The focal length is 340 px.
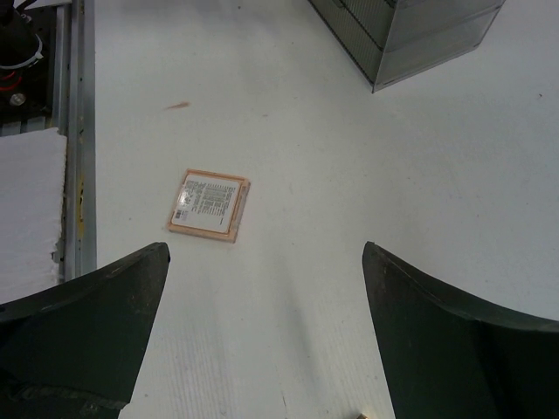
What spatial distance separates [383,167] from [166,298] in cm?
26.2

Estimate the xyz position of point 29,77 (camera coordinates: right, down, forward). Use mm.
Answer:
(-323, -177, 436)

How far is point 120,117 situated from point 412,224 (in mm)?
360

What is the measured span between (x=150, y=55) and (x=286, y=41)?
0.599ft

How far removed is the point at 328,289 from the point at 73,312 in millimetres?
264

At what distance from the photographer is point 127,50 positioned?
461mm

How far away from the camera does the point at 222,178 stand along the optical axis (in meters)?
0.36

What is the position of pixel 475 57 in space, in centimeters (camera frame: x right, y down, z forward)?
(25.0, -20.1, 43.1)

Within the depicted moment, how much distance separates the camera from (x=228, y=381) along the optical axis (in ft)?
0.97

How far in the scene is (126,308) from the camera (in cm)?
11.0

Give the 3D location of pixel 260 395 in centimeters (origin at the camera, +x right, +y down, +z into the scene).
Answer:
(-1.6, 15.4, 28.9)

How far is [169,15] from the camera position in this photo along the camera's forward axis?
1.594ft

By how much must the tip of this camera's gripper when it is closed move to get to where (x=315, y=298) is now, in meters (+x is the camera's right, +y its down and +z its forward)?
(0.040, 0.062, 0.171)

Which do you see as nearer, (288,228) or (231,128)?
(288,228)

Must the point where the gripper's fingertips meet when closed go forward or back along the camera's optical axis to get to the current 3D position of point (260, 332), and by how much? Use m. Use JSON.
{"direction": "forward", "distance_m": 0.161}

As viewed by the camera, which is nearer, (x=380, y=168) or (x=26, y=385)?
(x=26, y=385)

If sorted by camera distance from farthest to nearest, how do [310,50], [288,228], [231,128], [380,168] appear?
[310,50], [231,128], [380,168], [288,228]

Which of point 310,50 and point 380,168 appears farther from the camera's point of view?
point 310,50

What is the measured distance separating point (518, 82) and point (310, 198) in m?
0.30

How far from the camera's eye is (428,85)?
1.369 ft

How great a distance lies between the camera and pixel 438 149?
38.0 cm

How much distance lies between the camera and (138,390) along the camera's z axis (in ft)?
0.96

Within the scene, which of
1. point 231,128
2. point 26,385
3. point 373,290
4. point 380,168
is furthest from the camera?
point 231,128

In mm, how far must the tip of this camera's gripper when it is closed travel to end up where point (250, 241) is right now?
197

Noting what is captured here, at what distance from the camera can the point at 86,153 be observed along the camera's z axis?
1.311 feet

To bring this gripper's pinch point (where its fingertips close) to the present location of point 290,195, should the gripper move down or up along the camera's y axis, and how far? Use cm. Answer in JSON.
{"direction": "up", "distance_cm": 3.6}

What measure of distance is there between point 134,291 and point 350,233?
0.851 ft
